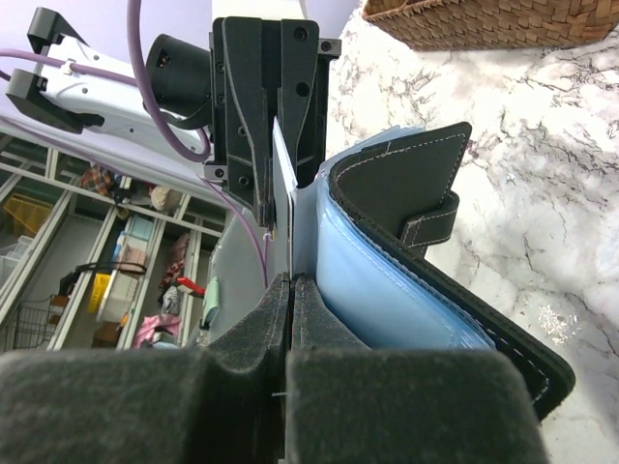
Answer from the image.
Q1. Is the basket at column 428, row 24 leftward or rightward of the gripper? Use a full sentence.
A1. From the hand's current position, the basket at column 428, row 24 is to the right.

Q2. Along the gripper's forward direction, how far do the fingertips have left to the basket at column 428, row 24? Use a full sentence.
A2. The gripper's remaining advance to be level with the basket at column 428, row 24 is 0.289 m.

